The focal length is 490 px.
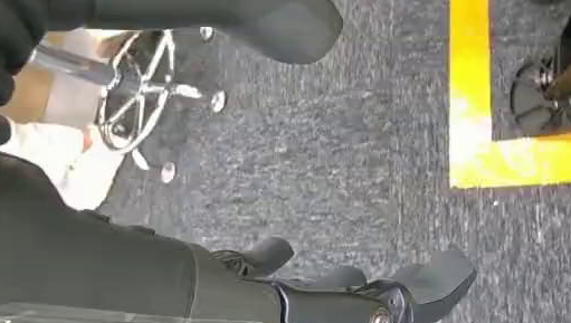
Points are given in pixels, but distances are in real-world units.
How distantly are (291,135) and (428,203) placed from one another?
283 millimetres

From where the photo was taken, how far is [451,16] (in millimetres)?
677

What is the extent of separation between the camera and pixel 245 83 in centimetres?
93.5

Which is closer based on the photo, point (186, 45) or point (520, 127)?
point (520, 127)

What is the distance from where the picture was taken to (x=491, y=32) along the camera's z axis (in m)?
0.632

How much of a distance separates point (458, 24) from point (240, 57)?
44.4 centimetres

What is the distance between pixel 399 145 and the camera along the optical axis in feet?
2.283

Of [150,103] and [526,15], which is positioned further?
[150,103]

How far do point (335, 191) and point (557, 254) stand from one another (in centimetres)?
33.2

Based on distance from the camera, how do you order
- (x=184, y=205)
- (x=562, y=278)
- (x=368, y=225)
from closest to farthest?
(x=562, y=278)
(x=368, y=225)
(x=184, y=205)

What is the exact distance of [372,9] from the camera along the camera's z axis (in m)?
0.776

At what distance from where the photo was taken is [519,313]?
1.783 ft

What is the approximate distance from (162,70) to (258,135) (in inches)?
12.52

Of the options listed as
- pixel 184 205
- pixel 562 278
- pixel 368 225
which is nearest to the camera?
pixel 562 278

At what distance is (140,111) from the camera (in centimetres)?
107.8

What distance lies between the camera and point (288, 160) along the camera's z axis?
83.0 cm

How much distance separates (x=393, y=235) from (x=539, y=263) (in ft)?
0.650

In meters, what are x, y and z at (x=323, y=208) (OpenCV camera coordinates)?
(0.062, 0.074, 0.764)

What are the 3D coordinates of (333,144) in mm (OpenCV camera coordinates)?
(79, -27, 774)

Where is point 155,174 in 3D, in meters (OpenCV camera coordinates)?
(-0.267, 0.027, 1.054)

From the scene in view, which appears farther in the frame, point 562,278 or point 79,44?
point 79,44

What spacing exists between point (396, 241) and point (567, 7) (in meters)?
0.383

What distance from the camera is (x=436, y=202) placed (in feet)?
2.100
